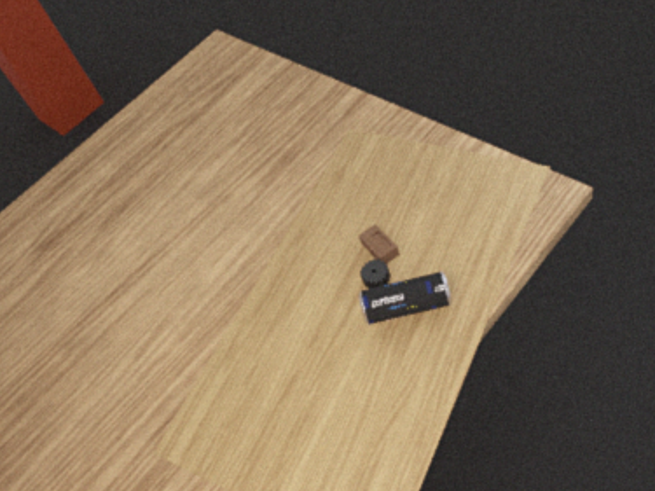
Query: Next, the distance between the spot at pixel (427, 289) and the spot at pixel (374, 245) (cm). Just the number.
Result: 14
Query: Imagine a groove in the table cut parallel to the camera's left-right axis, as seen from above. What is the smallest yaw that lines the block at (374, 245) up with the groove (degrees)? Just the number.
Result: 57
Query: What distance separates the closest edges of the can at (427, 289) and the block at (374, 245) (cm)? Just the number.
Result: 6
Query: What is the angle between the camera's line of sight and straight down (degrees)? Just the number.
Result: 39
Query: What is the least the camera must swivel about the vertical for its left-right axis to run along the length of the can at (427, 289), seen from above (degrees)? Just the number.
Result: 7
